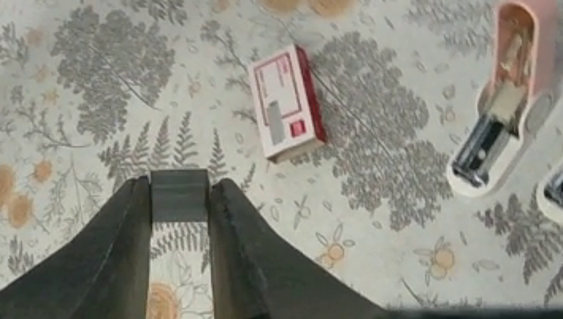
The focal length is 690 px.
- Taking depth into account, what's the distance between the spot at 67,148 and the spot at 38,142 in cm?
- 3.9 cm
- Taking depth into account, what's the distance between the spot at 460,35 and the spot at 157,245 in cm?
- 23.7 cm
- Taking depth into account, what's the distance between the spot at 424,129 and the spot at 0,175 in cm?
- 37.4 cm
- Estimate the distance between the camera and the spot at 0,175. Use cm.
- 58.0 cm
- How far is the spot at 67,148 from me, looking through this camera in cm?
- 54.4 cm
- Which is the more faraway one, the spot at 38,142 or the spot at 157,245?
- the spot at 38,142
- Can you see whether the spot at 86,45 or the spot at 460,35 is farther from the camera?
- the spot at 86,45
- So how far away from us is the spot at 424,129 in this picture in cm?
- 39.8 cm
